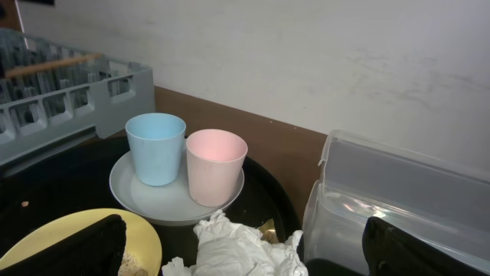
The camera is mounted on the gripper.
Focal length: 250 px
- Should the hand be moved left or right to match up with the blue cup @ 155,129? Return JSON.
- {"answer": "left"}
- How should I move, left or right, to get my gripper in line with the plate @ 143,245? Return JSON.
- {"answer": "left"}
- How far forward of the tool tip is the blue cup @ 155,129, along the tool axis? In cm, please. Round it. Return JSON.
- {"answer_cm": 25}
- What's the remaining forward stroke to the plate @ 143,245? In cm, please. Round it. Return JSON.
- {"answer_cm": 10}
